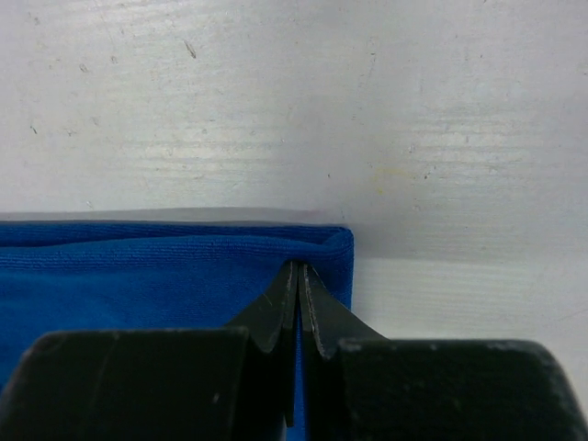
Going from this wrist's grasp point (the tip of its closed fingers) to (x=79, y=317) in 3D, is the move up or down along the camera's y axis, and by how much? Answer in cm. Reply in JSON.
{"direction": "down", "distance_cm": 3.3}

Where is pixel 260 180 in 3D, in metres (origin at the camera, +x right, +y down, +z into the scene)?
(-0.016, -0.018, 0.145)

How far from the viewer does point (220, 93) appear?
0.421ft

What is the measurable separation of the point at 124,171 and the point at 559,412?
0.161 meters

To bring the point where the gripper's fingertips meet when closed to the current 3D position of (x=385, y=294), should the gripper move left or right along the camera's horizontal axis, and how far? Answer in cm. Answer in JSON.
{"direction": "right", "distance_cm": 4.0}

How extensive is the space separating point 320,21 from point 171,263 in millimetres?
116

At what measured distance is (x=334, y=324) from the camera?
0.277 ft

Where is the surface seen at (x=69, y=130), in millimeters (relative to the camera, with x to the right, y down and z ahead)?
(-95, -39, 146)

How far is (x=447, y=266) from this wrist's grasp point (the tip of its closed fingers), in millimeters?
64

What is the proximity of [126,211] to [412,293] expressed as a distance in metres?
0.136

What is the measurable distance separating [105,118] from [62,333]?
130 millimetres

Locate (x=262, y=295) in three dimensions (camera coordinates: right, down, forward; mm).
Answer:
(-11, 20, 106)

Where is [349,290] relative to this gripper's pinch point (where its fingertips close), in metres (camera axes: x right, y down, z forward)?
(0.023, 0.010, 0.010)

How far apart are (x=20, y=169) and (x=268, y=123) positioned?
120mm

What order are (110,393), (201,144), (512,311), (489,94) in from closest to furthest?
(110,393) < (489,94) < (201,144) < (512,311)

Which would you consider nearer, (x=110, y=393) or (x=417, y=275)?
(x=110, y=393)

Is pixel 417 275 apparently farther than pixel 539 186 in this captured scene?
Yes

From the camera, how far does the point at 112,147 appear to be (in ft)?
0.483

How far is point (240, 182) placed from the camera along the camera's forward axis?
147 mm

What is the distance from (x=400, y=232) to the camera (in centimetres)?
14.8

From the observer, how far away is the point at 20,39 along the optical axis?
12.9cm

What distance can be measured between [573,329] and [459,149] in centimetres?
10.5

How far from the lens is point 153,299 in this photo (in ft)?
0.594

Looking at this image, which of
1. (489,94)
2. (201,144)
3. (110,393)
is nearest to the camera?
(110,393)

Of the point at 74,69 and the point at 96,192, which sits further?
the point at 96,192

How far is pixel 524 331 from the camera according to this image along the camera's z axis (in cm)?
16.6

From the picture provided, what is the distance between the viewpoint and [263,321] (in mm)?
86
